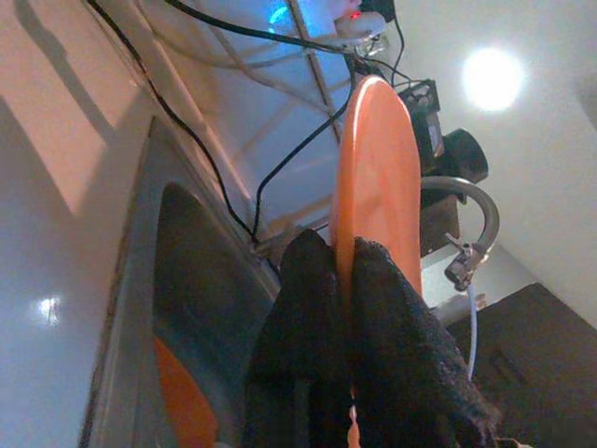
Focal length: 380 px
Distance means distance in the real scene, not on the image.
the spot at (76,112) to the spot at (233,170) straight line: 31.2 centimetres
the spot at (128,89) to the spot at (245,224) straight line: 27.9 centimetres
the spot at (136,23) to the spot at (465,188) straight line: 45.6 centimetres
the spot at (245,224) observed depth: 59.6 centimetres
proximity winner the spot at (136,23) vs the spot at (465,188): the spot at (136,23)
